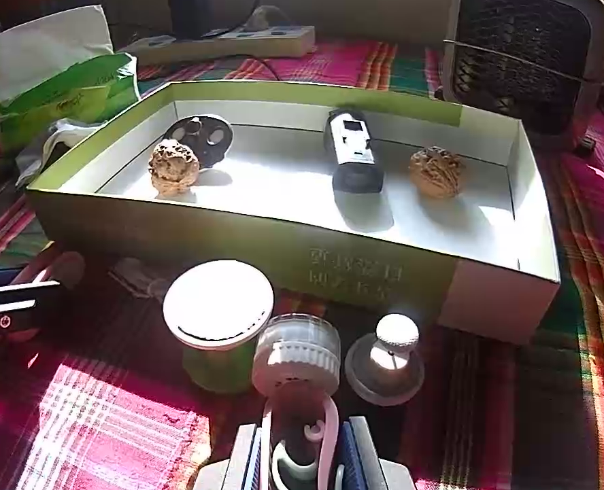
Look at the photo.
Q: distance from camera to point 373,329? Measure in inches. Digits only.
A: 6.0
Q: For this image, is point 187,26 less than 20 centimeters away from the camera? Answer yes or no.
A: No
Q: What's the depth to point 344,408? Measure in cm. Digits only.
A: 12.8
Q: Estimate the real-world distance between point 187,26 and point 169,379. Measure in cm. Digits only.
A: 47.2
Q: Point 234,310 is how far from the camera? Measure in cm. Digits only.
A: 12.1
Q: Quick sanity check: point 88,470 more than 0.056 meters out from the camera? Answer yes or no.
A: Yes
